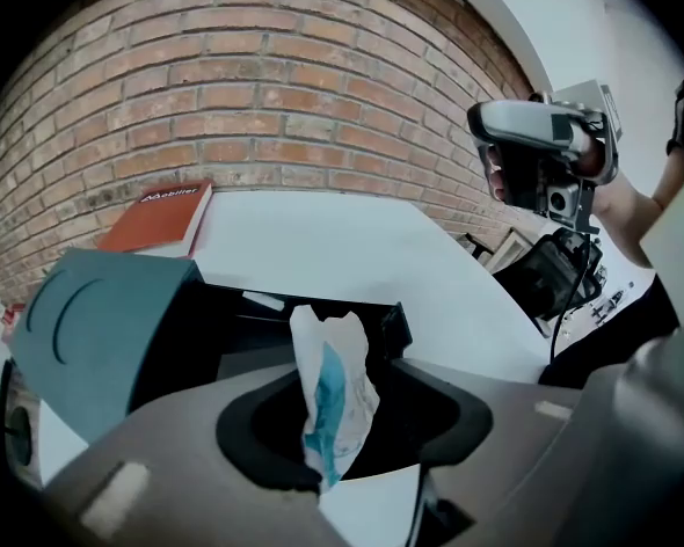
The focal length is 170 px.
Which lies at the greater depth: the spot at pixel 268,125 or the spot at pixel 369,187?
the spot at pixel 369,187
Which lies at the greater depth: the spot at pixel 423,268 or the spot at pixel 384,146?
the spot at pixel 384,146
Which lies at the greater depth: the spot at pixel 482,299 or the spot at pixel 461,167?
the spot at pixel 461,167
distance from the spot at pixel 482,299 to the spot at pixel 384,146?
0.453 m
Based on this photo, what's the distance between the spot at pixel 401,124 and the spot at pixel 369,187?
0.203 m
Where along the depth axis is the spot at pixel 401,124, counting from the camera?
0.379 m
